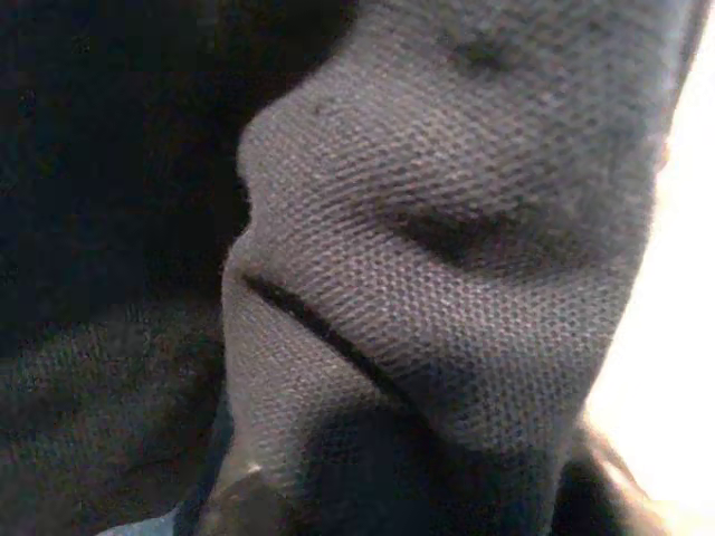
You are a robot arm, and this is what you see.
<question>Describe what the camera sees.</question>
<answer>A close-up of creased grey fabric with a fine textured weave fills the middle of the view. Darker fabric lies in shadow on the left, and a very bright, pale area is on the right. Some blurry shapes show along the bottom edge.</answer>
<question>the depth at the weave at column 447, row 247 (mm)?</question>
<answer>55</answer>
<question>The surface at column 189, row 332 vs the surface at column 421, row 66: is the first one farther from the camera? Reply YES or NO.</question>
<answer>YES</answer>
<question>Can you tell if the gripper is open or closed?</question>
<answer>No, the gripper's jaws can't be seen clearly enough to tell.</answer>
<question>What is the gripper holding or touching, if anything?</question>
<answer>Unclear, possibly the grey fabric</answer>
